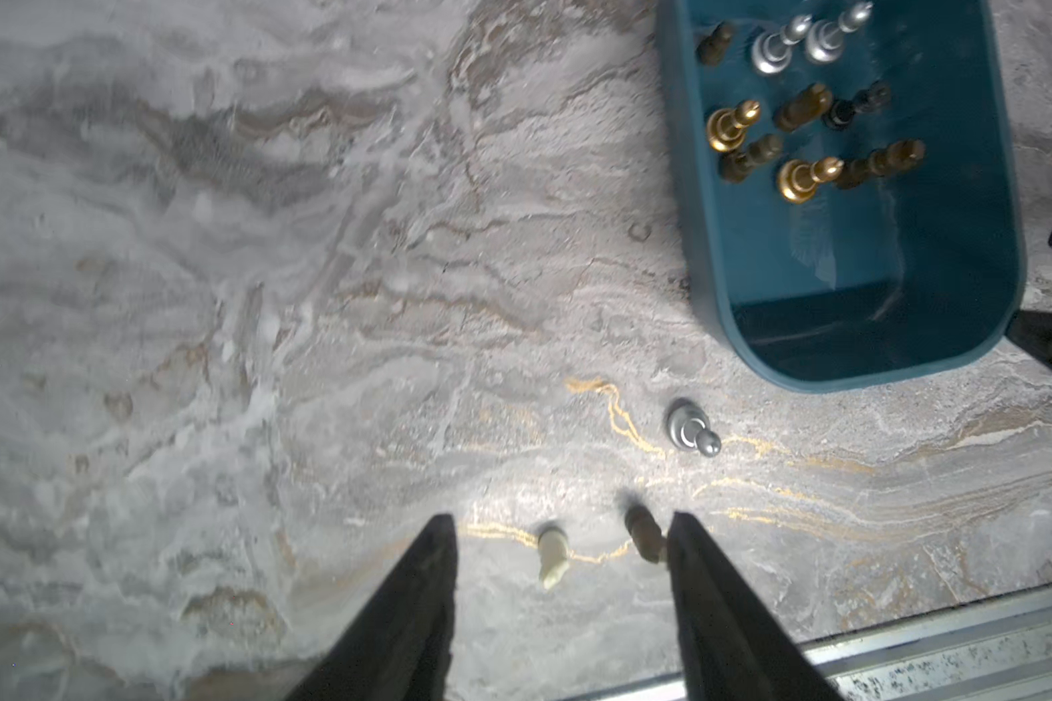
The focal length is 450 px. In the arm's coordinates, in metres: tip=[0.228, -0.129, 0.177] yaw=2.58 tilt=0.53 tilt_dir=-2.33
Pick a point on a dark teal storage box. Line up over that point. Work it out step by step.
Dark teal storage box: pixel (863, 287)
Going straight down, the gripper lands at: (532, 395)
Error right in the image ≈ 0.207 m
Error up in the image ≈ 0.058 m
Image right, in the arm's axes = (cos(yaw), sin(yaw)) = (cos(2.58), sin(2.58)) = (-0.846, 0.533)
Image up, in the arm's axes = (-sin(yaw), cos(yaw)) = (-0.533, -0.846)
Move = error right × image right + error up × image up = 0.207 × (-0.846, 0.533) + 0.058 × (-0.533, -0.846) = (-0.206, 0.061) m
New position = tip + move = (0.228, -0.129) + (-0.206, 0.061) = (0.022, -0.068) m
Length of the move = √((-0.206)² + 0.061²) = 0.215 m
Already lined up (within 0.02 m)? 0.215 ≥ 0.02, so no
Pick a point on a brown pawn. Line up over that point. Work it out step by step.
Brown pawn: pixel (742, 162)
Going straight down, the gripper lands at: (532, 395)
Error right in the image ≈ 0.116 m
Error up in the image ≈ 0.123 m
Image right, in the arm's axes = (cos(yaw), sin(yaw)) = (cos(2.58), sin(2.58)) = (-0.846, 0.533)
Image up, in the arm's axes = (-sin(yaw), cos(yaw)) = (-0.533, -0.846)
Move = error right × image right + error up × image up = 0.116 × (-0.846, 0.533) + 0.123 × (-0.533, -0.846) = (-0.164, -0.042) m
New position = tip + move = (0.228, -0.129) + (-0.164, -0.042) = (0.064, -0.171) m
Length of the move = √((-0.164)² + (-0.042)²) = 0.169 m
Already lined up (within 0.02 m)? 0.169 ≥ 0.02, so no
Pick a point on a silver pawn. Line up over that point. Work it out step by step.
Silver pawn: pixel (827, 33)
Going straight down, the gripper lands at: (532, 395)
Error right in the image ≈ 0.175 m
Error up in the image ≈ 0.200 m
Image right, in the arm's axes = (cos(yaw), sin(yaw)) = (cos(2.58), sin(2.58)) = (-0.846, 0.533)
Image up, in the arm's axes = (-sin(yaw), cos(yaw)) = (-0.533, -0.846)
Move = error right × image right + error up × image up = 0.175 × (-0.846, 0.533) + 0.200 × (-0.533, -0.846) = (-0.255, -0.076) m
New position = tip + move = (0.228, -0.129) + (-0.255, -0.076) = (-0.027, -0.205) m
Length of the move = √((-0.255)² + (-0.076)²) = 0.266 m
Already lined up (within 0.02 m)? 0.266 ≥ 0.02, so no
